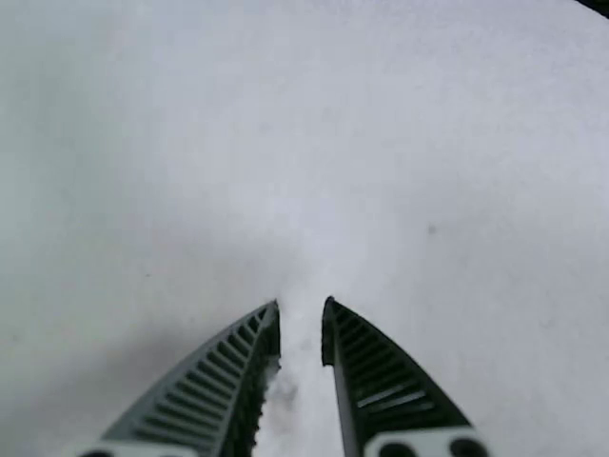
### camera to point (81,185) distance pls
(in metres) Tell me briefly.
Depth: 0.162 m.

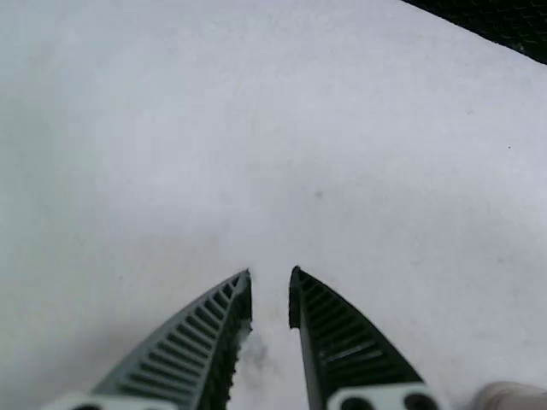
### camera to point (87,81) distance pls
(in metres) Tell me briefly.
Depth: 0.204 m.

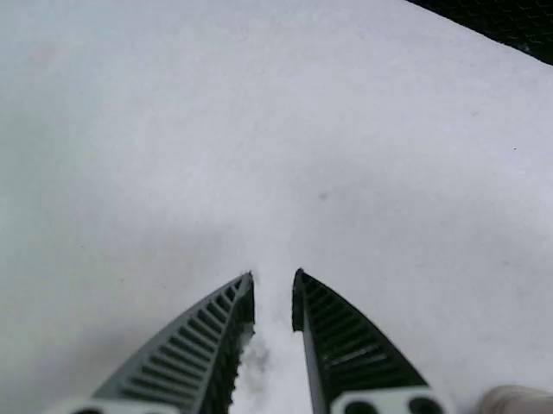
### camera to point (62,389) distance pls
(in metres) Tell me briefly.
Depth: 0.145 m.

